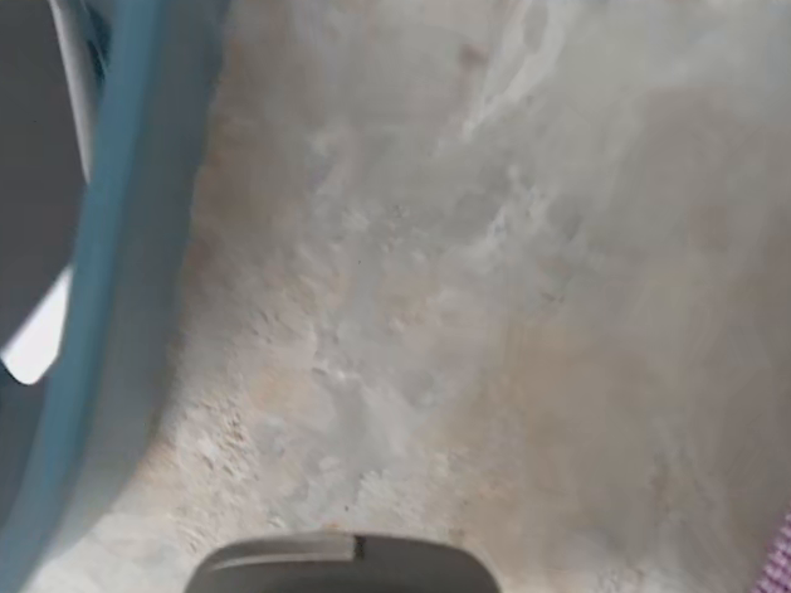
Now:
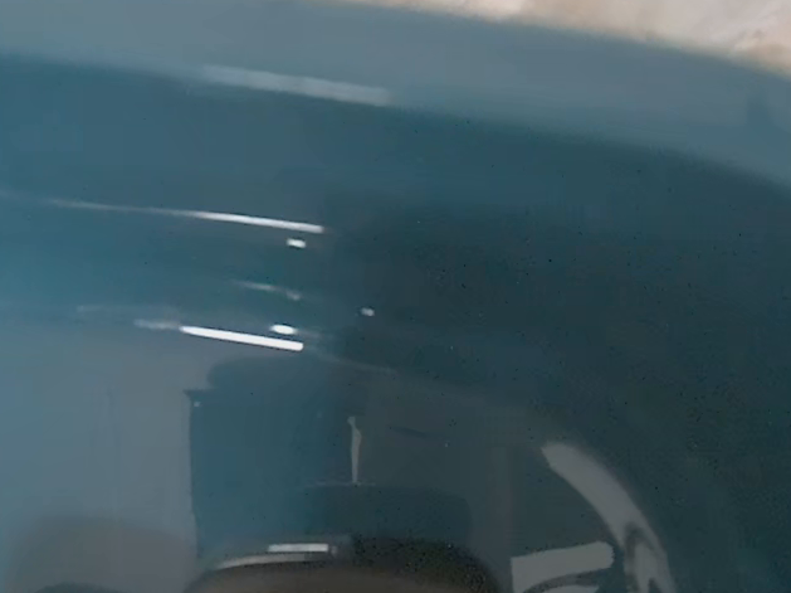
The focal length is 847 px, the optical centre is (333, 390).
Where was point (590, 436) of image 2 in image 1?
out of view
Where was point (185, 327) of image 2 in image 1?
out of view
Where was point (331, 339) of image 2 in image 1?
out of view
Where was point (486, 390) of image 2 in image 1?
out of view
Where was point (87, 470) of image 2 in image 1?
out of view
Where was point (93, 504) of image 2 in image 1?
out of view
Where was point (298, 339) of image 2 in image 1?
out of view
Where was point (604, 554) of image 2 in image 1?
out of view
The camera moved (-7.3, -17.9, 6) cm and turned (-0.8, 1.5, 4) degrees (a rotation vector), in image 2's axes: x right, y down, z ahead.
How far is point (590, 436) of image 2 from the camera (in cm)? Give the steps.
Match in image 1: out of view, so can't triangulate
Depth ≈ 11.3 cm
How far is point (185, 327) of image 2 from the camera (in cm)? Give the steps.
Match in image 1: out of view, so can't triangulate
Depth ≈ 11.4 cm
